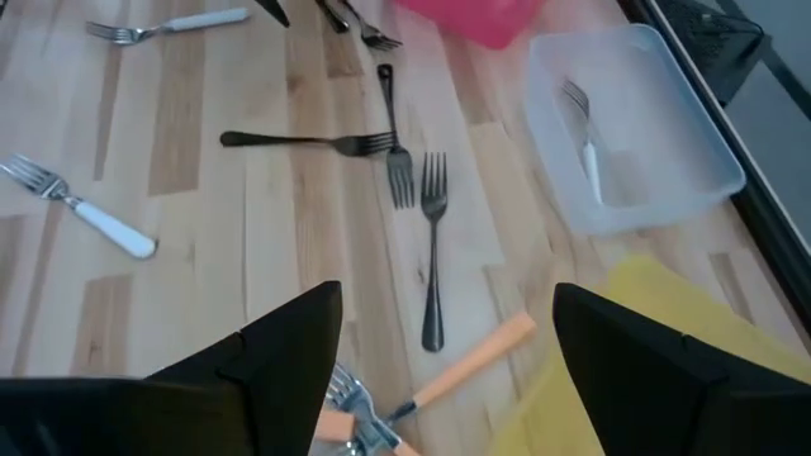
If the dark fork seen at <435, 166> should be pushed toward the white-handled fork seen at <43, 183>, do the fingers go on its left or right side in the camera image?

Right.

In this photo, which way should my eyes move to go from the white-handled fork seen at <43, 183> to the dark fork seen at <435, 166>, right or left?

Right.

